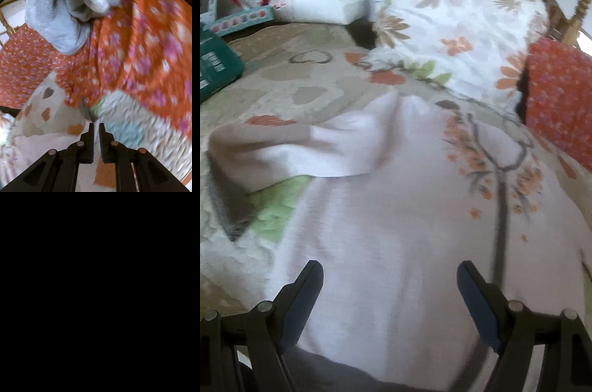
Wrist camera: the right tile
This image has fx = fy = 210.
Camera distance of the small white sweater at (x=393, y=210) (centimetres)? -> That's 21.9 centimetres.
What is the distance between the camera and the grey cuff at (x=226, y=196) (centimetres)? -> Around 13.0 centimetres.
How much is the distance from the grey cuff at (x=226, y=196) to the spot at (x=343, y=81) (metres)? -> 0.335 metres or so.
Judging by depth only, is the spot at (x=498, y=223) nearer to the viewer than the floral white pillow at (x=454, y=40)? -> yes
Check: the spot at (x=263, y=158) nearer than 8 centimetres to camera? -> no
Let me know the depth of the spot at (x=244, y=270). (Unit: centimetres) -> 14.3 centimetres from the camera.
